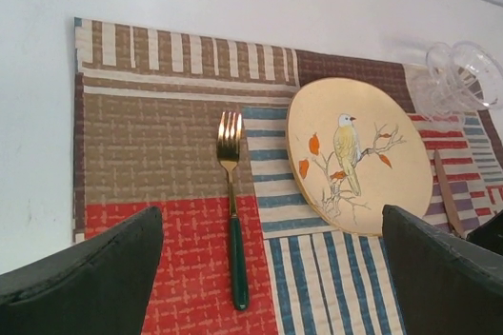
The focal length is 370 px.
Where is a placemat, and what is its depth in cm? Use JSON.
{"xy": [319, 333], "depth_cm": 35.0}
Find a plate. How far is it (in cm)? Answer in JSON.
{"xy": [357, 154], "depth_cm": 44.2}
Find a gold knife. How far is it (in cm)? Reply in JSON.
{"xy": [455, 224], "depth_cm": 47.7}
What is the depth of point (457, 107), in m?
0.508
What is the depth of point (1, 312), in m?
0.062
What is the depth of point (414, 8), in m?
0.634
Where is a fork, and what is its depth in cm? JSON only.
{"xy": [231, 126], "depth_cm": 39.1}
